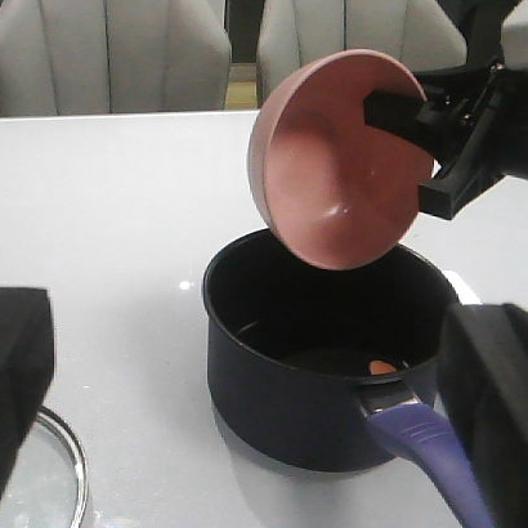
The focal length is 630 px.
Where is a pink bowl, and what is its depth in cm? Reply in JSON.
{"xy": [334, 179], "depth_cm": 41.6}
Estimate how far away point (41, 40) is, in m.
1.249
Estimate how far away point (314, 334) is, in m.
0.494
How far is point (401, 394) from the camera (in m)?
0.345
